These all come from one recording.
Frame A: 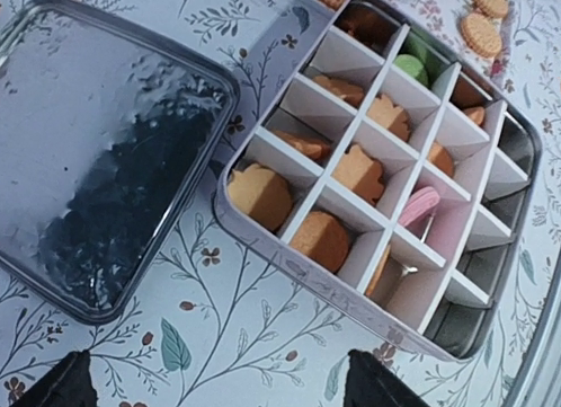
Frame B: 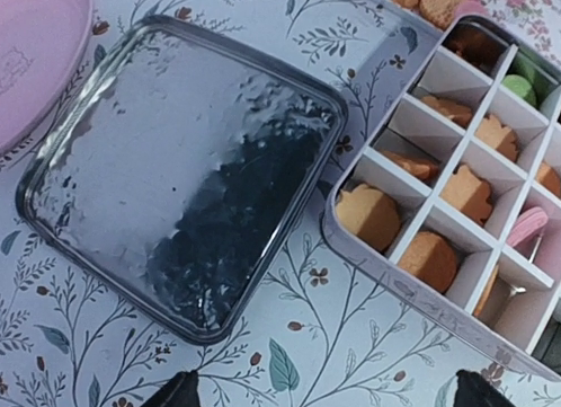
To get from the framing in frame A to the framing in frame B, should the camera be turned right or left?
left
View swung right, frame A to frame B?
no
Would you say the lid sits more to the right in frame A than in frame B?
no
